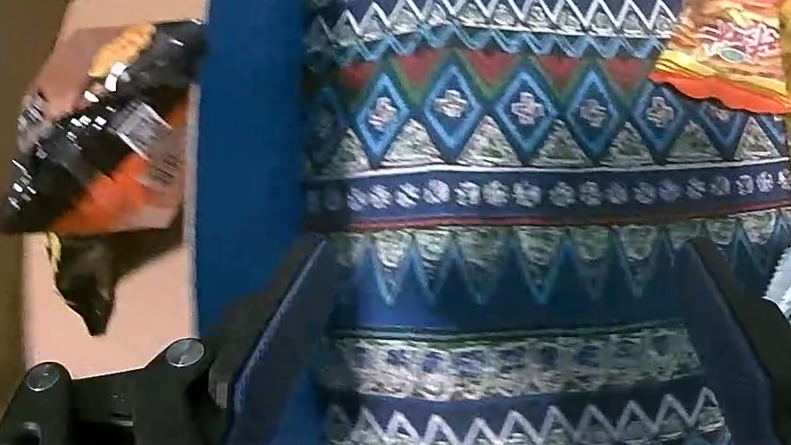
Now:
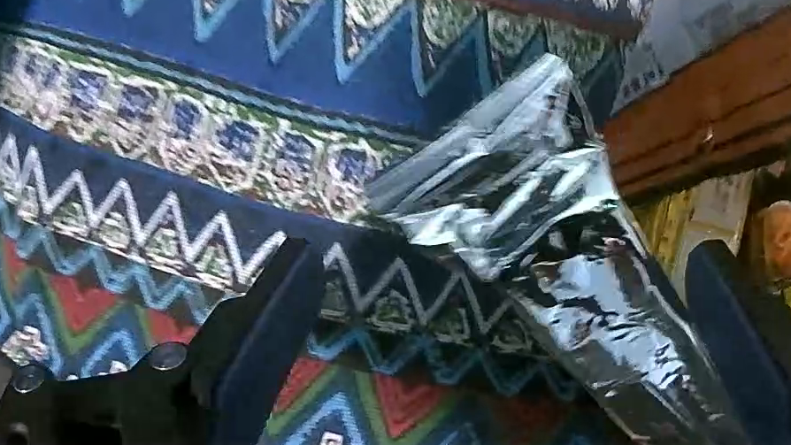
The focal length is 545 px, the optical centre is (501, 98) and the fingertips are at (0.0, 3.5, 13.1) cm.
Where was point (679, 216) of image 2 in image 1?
out of view
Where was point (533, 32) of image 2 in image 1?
[734, 224]
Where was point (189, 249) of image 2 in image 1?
[576, 435]
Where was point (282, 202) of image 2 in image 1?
[627, 383]
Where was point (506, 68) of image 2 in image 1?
[727, 252]
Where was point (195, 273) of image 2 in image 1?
out of view
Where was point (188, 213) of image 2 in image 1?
[568, 414]
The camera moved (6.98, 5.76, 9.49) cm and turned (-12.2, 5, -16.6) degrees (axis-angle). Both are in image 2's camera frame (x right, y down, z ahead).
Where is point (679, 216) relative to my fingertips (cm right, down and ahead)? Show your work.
In image 1: out of view, so can't triangulate
Depth ~ 13.9 cm
Right of the camera ~ 4.8 cm
Down from the camera ~ 3.2 cm
Offset = (right, down, depth) - fingertips = (4.8, 3.2, 13.9) - (0.0, 3.5, 13.1) = (4.8, -0.3, 0.8) cm
Would closing now pinch that exact spot? maybe
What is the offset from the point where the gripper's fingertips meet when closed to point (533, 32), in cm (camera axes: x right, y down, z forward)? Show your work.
In image 1: (734, 224)
Lens distortion: too large to triangulate
Depth ~ 17.7 cm
Right of the camera = (x - centre x) * depth / focal length = (533 - 501) * 17.7 / 545 = 1.0 cm
Down from the camera = (y - centre y) * depth / focal length = (32 - 98) * 17.7 / 545 = -2.1 cm
Offset = (right, down, depth) - fingertips = (1.0, -2.1, 17.7) - (0.0, 3.5, 13.1) = (1.0, -5.6, 4.6) cm
Would closing now pinch that exact spot? no
